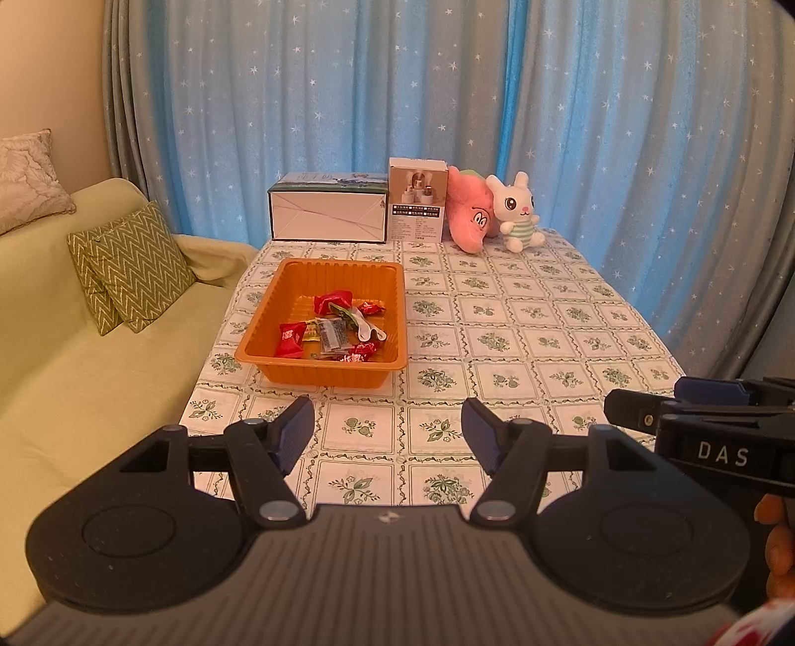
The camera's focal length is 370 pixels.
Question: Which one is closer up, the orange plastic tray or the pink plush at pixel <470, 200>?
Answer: orange plastic tray

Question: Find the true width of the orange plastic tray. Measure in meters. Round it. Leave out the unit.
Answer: 0.22

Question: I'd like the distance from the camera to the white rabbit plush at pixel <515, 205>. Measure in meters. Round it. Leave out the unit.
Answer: 0.81

